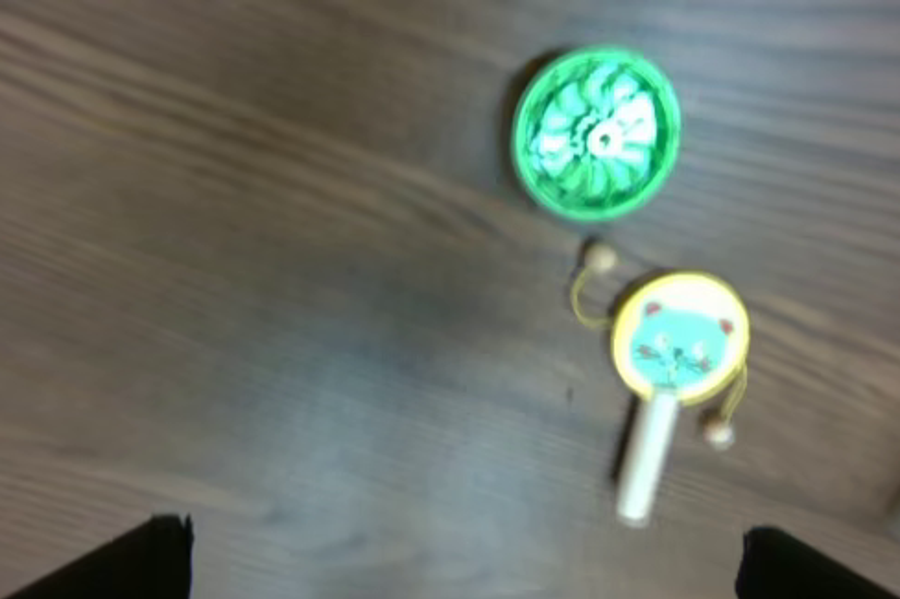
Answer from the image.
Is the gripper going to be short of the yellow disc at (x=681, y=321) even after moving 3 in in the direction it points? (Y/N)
Y
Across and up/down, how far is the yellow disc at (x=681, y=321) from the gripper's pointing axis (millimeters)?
right 78, down 20
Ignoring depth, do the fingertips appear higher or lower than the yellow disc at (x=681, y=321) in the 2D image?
lower
